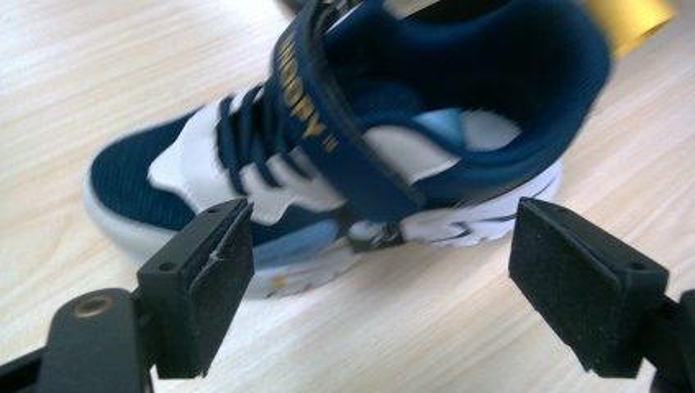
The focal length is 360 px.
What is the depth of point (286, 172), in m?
0.131
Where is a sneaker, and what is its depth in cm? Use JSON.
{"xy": [407, 126], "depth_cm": 10.8}
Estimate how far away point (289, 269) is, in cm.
15.6
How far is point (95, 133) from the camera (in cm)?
20.6
